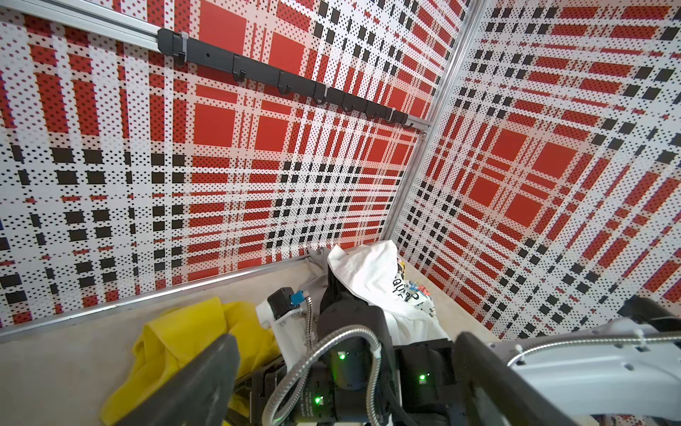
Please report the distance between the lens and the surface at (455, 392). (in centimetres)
Its depth is about 22.2 cm.
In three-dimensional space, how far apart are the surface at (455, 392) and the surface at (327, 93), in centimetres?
I'd say 51.3 cm.
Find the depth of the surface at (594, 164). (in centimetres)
The depth is 57.2 cm.
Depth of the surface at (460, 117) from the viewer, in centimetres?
Looks like 79.1 cm.
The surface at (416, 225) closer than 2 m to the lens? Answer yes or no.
yes
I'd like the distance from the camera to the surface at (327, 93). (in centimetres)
51.8 cm from the camera.
